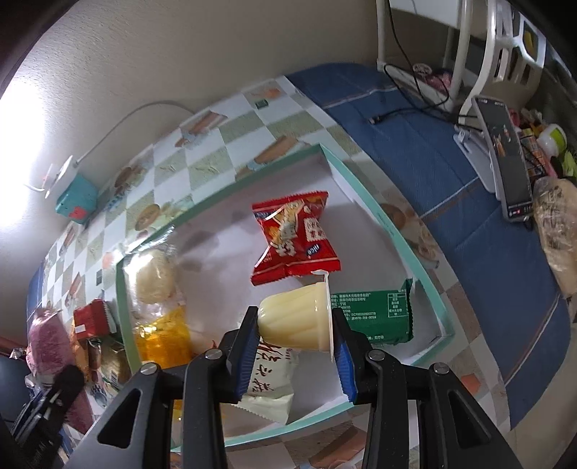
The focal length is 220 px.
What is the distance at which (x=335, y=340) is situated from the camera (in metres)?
0.092

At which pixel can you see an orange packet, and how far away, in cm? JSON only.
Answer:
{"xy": [164, 337], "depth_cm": 16.3}

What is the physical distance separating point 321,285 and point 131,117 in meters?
0.455

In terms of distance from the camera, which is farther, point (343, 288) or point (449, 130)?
point (449, 130)

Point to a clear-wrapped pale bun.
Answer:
[153,278]

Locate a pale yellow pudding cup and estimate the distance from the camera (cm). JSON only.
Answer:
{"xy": [298, 321], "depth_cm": 9.9}

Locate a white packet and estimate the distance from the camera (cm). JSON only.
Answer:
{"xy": [271, 379], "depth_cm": 15.5}

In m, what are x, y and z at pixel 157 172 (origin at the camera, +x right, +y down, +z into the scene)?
(-0.226, -0.137, 0.304)

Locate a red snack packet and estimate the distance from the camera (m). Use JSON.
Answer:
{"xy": [294, 236], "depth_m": 0.171}

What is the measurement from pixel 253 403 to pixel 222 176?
25.7 centimetres

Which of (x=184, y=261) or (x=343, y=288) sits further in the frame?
(x=184, y=261)

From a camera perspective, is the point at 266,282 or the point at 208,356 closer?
the point at 208,356

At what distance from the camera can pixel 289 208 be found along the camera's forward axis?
0.178m

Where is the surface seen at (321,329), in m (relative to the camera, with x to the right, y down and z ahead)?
(0.013, 0.034, 0.095)

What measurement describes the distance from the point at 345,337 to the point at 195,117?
1.402 feet

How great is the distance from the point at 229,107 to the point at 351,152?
24.2 centimetres

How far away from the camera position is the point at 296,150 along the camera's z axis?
0.844 ft

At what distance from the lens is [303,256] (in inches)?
6.80

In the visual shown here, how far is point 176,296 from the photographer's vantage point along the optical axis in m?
0.201

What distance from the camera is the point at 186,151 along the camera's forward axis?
30.6 centimetres

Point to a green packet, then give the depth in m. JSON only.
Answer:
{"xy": [375, 318], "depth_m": 0.153}

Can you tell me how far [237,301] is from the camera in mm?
203

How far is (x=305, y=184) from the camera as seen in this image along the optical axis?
235 mm
